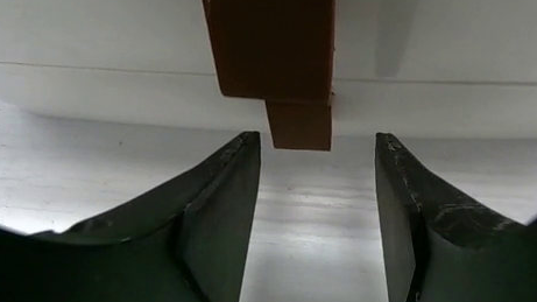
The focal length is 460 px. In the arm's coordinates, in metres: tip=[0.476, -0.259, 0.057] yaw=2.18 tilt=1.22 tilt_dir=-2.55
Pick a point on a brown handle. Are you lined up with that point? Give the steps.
Brown handle: at (274, 7)
Spot straight below the gripper: (316, 142)
Gap right in the picture ≈ -0.007 m
Gap up in the picture ≈ 0.001 m
Picture right, in the arm's axes = (cos(yaw), sin(yaw)) = (cos(2.18), sin(2.18)) = (-0.572, 0.820)
Picture up, in the arm's axes = (-sin(yaw), cos(yaw)) = (-0.820, -0.572)
Move = gap right * picture right + gap up * picture up = -0.007 * (-0.572, 0.820) + 0.001 * (-0.820, -0.572) = (0.003, -0.006) m
New position = tip + move = (0.476, -0.259) + (0.003, -0.006) = (0.479, -0.265) m
Distance to move = sqrt(0.003^2 + (-0.006)^2) = 0.007 m
Lined up (within 0.02 m)? 0.007 < 0.02, so yes
